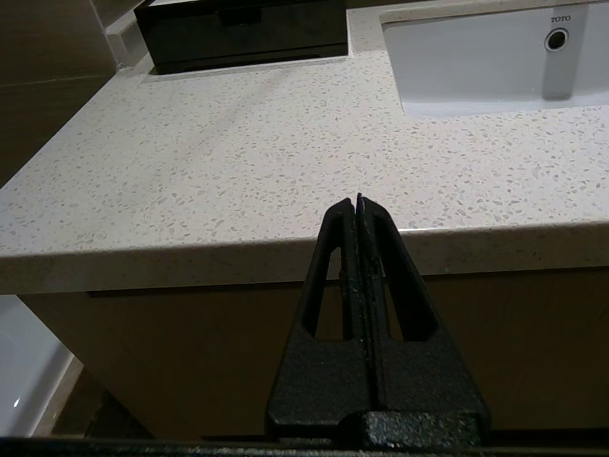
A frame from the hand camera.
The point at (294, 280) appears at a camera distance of 26.5 centimetres.
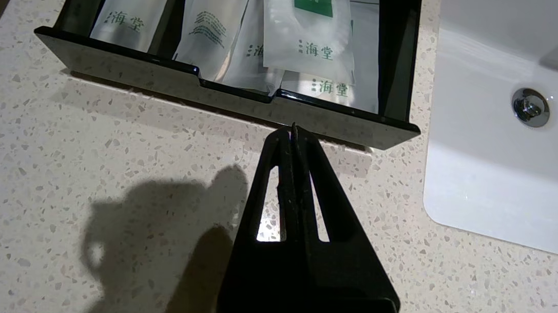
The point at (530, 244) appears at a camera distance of 40.7 centimetres.
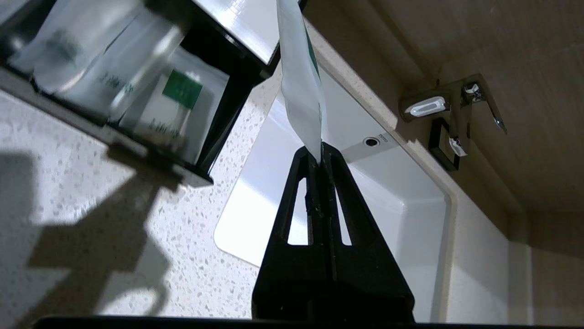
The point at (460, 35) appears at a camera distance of 46.8 centimetres.
